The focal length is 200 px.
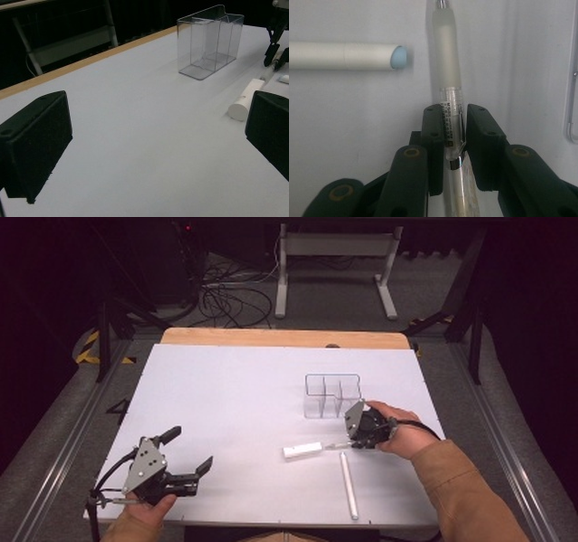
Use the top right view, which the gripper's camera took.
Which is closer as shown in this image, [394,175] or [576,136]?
[394,175]

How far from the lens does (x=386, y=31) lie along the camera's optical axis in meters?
0.101

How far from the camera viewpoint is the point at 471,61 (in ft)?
0.358

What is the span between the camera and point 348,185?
0.184ft

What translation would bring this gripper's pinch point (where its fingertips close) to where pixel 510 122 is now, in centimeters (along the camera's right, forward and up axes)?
(3.7, 0.3, -0.2)

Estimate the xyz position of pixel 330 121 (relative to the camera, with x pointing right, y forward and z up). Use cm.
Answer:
(-5.4, 10.1, -0.7)

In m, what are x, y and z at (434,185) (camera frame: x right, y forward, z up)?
(0.000, 0.072, -0.028)

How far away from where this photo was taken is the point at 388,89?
0.104 m

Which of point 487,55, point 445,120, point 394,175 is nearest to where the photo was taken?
point 394,175

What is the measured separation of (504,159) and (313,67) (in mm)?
91

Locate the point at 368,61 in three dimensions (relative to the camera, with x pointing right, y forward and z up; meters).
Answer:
(-0.030, 0.091, 0.022)

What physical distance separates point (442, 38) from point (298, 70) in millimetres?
73

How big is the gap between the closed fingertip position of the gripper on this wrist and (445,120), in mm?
25

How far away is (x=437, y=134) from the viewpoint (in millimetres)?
70

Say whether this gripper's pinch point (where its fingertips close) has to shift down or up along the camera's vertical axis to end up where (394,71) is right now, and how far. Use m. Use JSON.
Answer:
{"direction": "up", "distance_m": 0.026}

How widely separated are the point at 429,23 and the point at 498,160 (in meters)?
0.077

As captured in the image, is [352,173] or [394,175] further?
[352,173]

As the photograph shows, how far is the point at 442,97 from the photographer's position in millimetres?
90

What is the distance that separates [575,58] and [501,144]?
0.288 feet

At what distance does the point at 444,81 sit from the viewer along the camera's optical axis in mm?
89

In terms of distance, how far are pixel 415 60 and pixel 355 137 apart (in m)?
0.052

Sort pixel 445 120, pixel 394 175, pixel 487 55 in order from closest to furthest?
pixel 394 175, pixel 445 120, pixel 487 55

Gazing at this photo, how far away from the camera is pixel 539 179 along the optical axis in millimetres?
53

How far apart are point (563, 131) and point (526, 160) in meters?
0.079

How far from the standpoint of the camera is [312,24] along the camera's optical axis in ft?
0.315

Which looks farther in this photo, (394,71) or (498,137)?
(394,71)

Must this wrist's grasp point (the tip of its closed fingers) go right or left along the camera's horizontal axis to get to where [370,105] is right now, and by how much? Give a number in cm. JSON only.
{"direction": "left", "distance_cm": 4.2}
